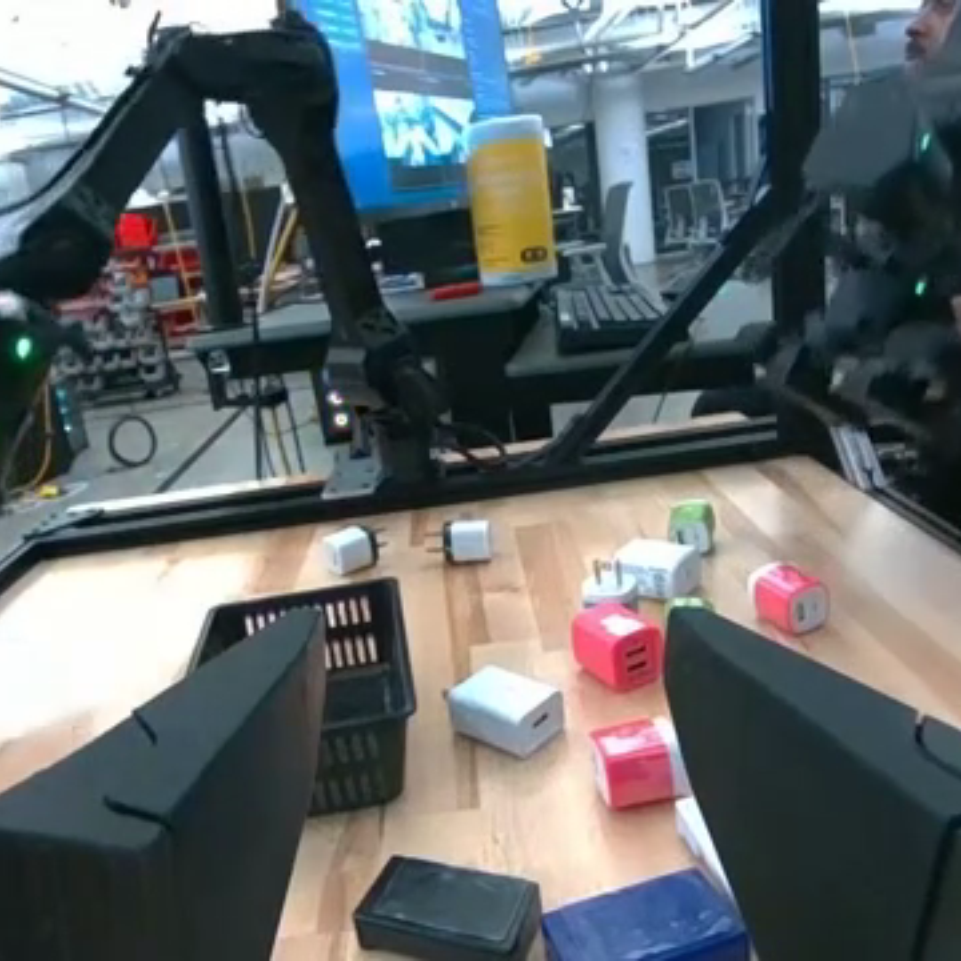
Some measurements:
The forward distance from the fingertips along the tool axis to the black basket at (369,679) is 31.8 cm.
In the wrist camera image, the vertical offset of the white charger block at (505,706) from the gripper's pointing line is 18.8 cm down.
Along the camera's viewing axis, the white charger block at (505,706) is 42.1 cm out.
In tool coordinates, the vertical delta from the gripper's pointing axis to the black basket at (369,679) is 20.7 cm down.
